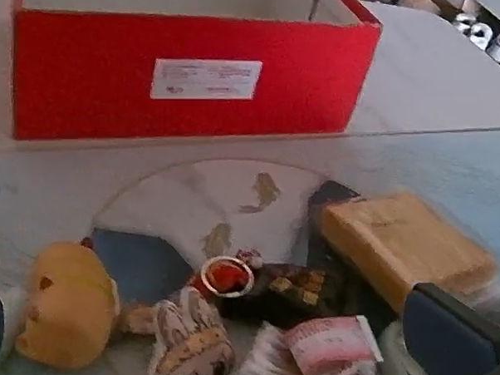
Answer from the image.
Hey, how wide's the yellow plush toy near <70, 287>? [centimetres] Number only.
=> 4.5
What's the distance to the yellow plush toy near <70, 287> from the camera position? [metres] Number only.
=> 0.298
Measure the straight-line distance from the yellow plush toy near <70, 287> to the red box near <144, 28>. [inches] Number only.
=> 7.5
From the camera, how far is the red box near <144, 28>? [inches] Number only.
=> 16.3
